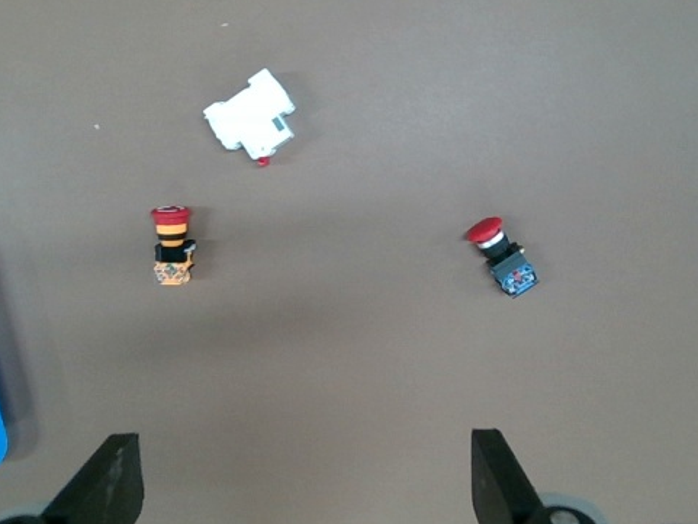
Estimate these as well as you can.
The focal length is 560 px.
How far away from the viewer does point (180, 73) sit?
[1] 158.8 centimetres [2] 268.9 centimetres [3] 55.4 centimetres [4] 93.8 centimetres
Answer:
3
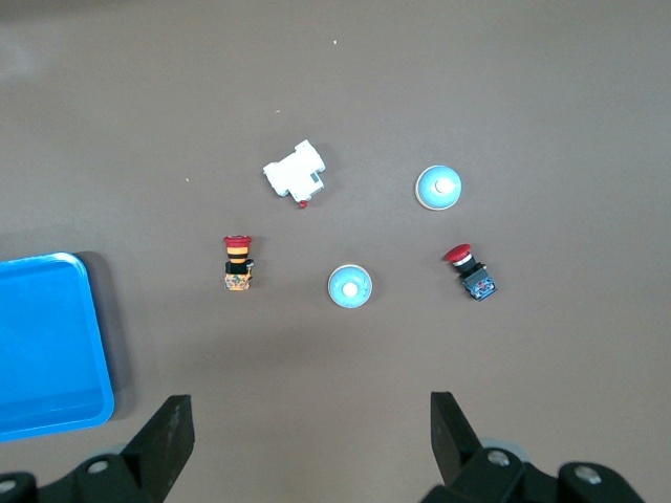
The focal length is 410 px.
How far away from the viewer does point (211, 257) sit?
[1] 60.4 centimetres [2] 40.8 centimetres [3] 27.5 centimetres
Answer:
1
